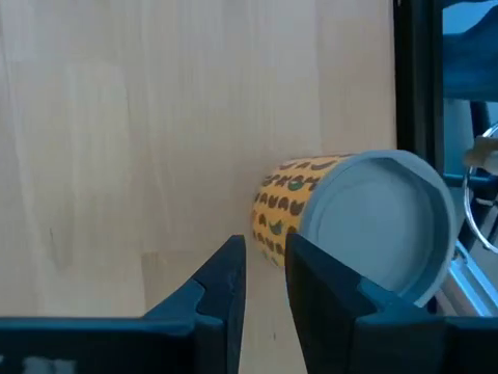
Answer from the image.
the orange label at (286,199) separation from fingertips	0.030 m
